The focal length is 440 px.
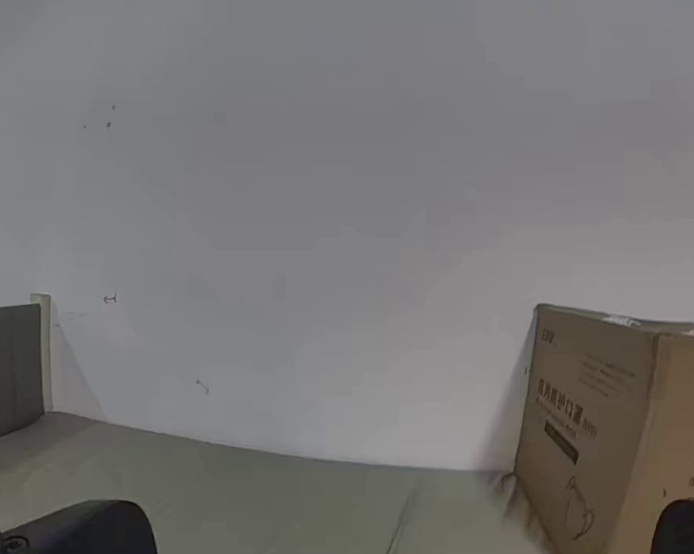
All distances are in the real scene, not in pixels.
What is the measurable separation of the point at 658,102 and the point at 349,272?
1114 mm

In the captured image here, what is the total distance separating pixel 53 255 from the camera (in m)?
1.281

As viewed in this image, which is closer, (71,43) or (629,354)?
(629,354)

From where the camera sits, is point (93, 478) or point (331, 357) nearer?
point (93, 478)

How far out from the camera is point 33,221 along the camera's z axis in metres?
1.289

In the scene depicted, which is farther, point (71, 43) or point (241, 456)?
point (71, 43)

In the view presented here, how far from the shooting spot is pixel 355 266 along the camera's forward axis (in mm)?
1197

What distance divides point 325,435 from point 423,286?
0.505 metres

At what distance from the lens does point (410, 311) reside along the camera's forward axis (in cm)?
118.5

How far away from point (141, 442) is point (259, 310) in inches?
20.85

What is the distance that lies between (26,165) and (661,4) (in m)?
2.279

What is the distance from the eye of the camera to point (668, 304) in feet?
3.610

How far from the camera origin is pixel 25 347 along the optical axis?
1144 mm

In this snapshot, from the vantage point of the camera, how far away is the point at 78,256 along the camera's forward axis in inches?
50.08

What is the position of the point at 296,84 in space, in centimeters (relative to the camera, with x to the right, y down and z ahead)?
(-15.5, -55.8, 120.7)

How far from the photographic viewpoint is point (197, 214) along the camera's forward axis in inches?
48.62

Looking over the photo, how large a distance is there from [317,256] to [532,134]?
0.704 m

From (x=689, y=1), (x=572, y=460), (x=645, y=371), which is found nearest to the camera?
(x=645, y=371)

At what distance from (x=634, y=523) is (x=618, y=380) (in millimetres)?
251

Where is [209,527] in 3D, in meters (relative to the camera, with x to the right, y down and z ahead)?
(-0.289, 0.496, 0.772)

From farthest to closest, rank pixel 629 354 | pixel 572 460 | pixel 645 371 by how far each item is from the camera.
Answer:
1. pixel 572 460
2. pixel 629 354
3. pixel 645 371

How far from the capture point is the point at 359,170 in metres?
1.194

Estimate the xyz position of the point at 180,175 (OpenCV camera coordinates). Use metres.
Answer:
(-0.497, -0.299, 1.239)
